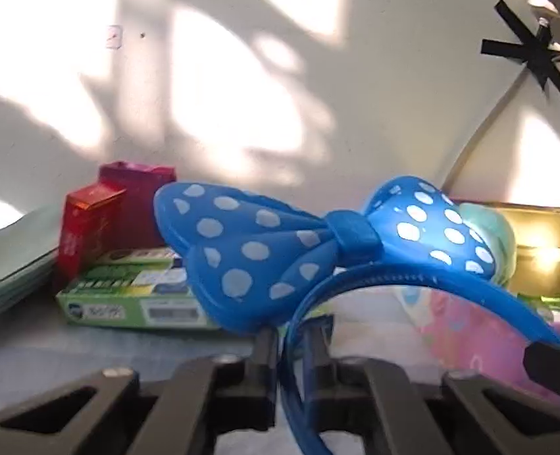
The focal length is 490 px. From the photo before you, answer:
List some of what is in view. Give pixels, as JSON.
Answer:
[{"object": "blue headband", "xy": [439, 284]}]

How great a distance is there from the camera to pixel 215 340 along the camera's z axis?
12.03 inches

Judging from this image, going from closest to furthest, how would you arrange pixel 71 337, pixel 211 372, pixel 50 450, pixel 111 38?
pixel 50 450 → pixel 211 372 → pixel 71 337 → pixel 111 38

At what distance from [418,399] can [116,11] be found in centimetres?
42.8

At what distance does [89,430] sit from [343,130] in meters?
0.431

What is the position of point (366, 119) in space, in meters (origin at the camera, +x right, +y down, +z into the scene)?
(0.084, -0.106, 0.470)

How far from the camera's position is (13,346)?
26.5cm

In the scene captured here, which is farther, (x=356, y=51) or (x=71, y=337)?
(x=356, y=51)

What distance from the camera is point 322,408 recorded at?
96mm

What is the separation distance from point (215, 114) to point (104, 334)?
23.7 cm

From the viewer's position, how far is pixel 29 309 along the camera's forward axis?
1.012 ft

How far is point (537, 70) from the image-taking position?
0.470 m

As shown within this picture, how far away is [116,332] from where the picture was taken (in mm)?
299

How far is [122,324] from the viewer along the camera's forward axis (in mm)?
291

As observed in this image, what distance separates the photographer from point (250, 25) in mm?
423

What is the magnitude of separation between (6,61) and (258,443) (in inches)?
15.96

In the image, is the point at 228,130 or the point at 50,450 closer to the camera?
the point at 50,450

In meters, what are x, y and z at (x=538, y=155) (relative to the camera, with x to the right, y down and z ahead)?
(0.300, -0.083, 0.510)
